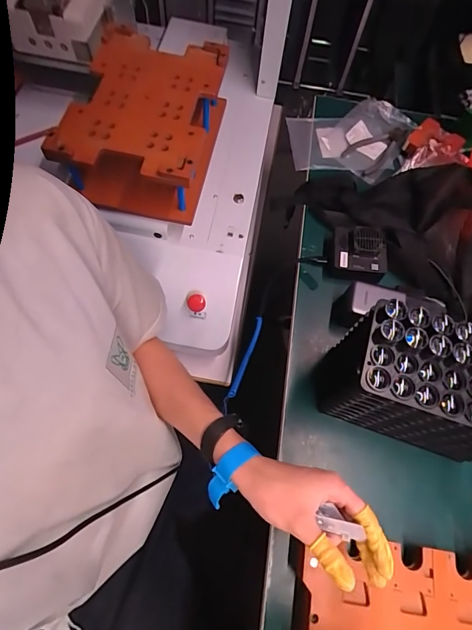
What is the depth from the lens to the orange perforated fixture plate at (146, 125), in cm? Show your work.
Opposite edges: (142, 35), (97, 206)
Actual span parallel to the image plane ≈ 26.7 cm
Span in the image = √((142 - 97)² + (206 - 35)²) = 177 px
Focal length ≈ 380 px
Depth = focal length · actual span / span in the image = 380 · 26.7 / 177 = 57.3 cm
